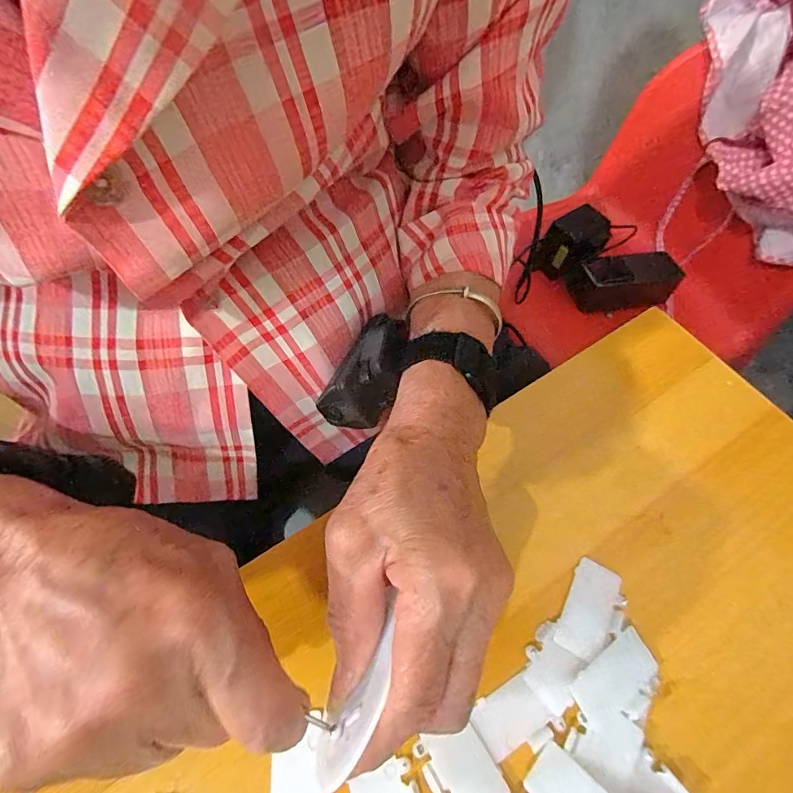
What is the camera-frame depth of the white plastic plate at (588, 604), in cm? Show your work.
Edge pixels: (606, 568), (573, 655)
Physical size parallel to the image plane ≈ 4.9 cm
Apparent size = sqrt((606 - 573)^2 + (655 - 568)^2) = 93 px
Focal length ≈ 440 px
Distance from the camera = focal length * physical size / apparent size = 440 * 4.9 / 93 = 23.2 cm
